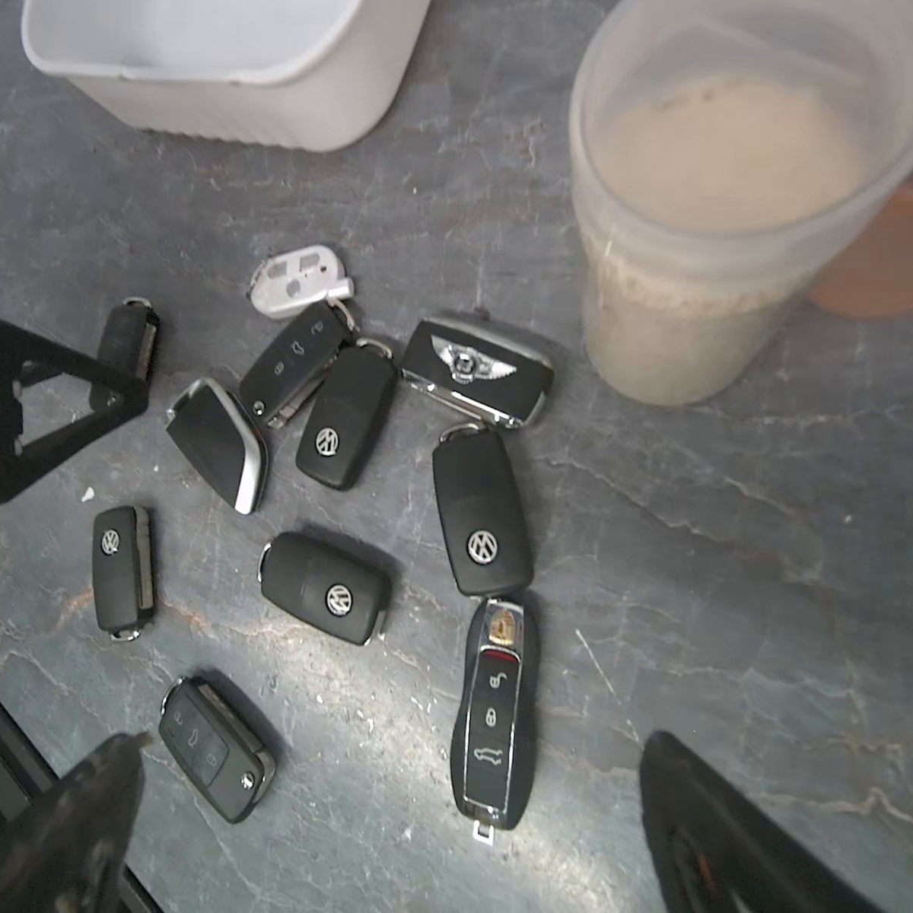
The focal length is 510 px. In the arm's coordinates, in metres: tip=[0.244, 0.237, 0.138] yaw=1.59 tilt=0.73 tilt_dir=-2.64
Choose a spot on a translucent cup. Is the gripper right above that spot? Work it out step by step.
Translucent cup: pixel (754, 116)
Where the gripper would land: (508, 641)
Offset right in the image ≈ 0.074 m
Offset up in the image ≈ 0.125 m
Image right, in the arm's axes = (cos(yaw), sin(yaw)) = (cos(1.59), sin(1.59)) = (-0.019, 1.000)
Image up, in the arm's axes = (-sin(yaw), cos(yaw)) = (-1.000, -0.019)
Move = offset right × image right + offset up × image up = 0.074 × (-0.019, 1.000) + 0.125 × (-1.000, -0.019) = (-0.126, 0.072) m
Goal = tip + move = (0.244, 0.237) + (-0.126, 0.072) = (0.118, 0.309) m
Length of the move = √((-0.126)² + 0.072²) = 0.145 m
Lined up (within 0.02 m)? 0.145 ≥ 0.02, so no
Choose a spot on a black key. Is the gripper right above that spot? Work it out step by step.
Black key: pixel (358, 388)
Where the gripper would land: (508, 641)
Offset right in the image ≈ -0.067 m
Offset up in the image ≈ 0.103 m
Image right, in the arm's axes = (cos(yaw), sin(yaw)) = (cos(1.59), sin(1.59)) = (-0.019, 1.000)
Image up, in the arm's axes = (-sin(yaw), cos(yaw)) = (-1.000, -0.019)
Move = offset right × image right + offset up × image up = -0.067 × (-0.019, 1.000) + 0.103 × (-1.000, -0.019) = (-0.102, -0.069) m
Goal = tip + move = (0.244, 0.237) + (-0.102, -0.069) = (0.142, 0.168) m
Length of the move = √((-0.102)² + (-0.069)²) = 0.123 m
Lined up (within 0.02 m)? 0.123 ≥ 0.02, so no
